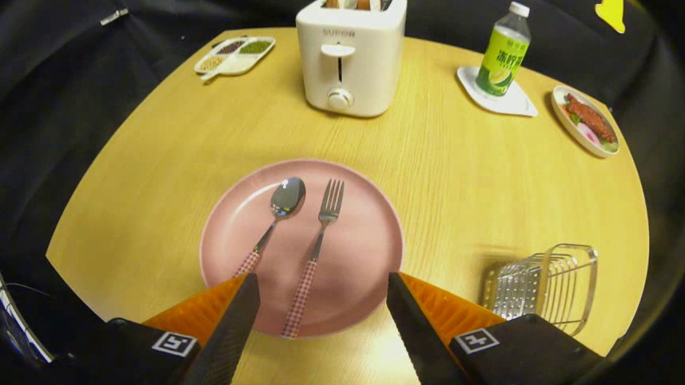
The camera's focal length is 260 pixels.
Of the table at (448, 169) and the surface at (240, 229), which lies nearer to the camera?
surface at (240, 229)

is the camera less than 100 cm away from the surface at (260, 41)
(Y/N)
Y

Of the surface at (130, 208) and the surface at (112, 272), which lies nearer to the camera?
surface at (112, 272)

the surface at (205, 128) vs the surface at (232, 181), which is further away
surface at (205, 128)

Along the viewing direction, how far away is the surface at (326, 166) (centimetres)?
29.2

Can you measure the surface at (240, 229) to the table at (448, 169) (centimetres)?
25.6

